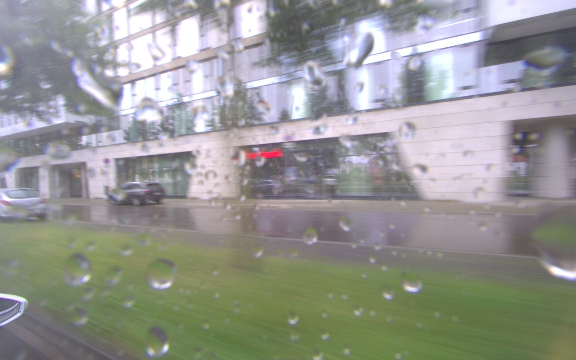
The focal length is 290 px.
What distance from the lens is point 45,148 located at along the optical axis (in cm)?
3365

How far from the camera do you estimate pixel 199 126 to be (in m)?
22.5

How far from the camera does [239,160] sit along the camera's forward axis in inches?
150

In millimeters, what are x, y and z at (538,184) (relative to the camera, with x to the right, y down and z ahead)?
(12098, -61, 14263)

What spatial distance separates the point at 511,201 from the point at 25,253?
16742mm

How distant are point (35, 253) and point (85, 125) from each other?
29626 mm

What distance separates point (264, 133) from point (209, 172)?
529 cm

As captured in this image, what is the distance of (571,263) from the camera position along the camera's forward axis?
13631 mm

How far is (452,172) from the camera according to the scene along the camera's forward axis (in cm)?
1406

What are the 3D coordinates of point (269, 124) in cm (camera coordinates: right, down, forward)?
(-123, -383, 1908)

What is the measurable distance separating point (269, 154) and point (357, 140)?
5.59 meters

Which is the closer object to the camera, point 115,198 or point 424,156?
point 424,156

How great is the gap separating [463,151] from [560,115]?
3.64 meters

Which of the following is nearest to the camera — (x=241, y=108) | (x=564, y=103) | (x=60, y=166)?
(x=241, y=108)

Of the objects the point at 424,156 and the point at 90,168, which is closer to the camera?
the point at 424,156

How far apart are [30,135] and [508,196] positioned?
45.1m

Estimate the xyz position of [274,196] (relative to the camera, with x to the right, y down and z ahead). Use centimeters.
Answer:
(-86, 70, 1904)

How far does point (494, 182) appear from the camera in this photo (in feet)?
43.5

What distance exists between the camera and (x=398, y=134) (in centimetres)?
1514

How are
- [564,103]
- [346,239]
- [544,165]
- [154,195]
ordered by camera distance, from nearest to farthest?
[346,239] → [564,103] → [544,165] → [154,195]

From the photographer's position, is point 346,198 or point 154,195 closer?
point 346,198

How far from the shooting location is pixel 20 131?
30.8 meters

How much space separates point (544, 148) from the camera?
46.3 feet
